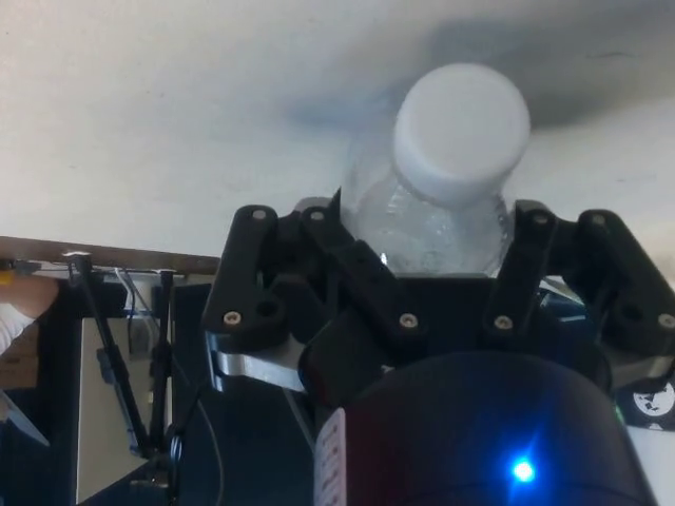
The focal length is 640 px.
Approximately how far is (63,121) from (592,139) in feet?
0.696

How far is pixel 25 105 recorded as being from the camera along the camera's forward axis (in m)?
0.238

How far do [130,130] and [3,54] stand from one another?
0.073 m

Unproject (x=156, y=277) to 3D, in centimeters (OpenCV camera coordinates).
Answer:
(-43.5, 3.2, 152.8)

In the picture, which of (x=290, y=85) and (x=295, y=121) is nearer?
(x=290, y=85)

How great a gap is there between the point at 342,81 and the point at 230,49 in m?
0.039

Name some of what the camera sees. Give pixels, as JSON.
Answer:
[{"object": "bottle", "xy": [422, 216]}, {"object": "cap", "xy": [461, 115]}]

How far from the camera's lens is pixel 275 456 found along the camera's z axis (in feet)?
5.840

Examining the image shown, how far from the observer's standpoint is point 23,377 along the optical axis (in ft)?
9.626

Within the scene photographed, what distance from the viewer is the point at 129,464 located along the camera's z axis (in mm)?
1426

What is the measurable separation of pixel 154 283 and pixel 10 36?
4.828ft

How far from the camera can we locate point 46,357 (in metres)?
3.057

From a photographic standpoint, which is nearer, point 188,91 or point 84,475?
point 188,91

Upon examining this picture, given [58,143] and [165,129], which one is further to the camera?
[58,143]

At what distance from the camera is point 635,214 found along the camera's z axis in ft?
1.363

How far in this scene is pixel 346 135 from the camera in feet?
0.869

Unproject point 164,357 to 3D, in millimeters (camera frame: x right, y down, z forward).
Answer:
(-311, 165, 1138)

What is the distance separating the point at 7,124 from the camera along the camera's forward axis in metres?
0.261
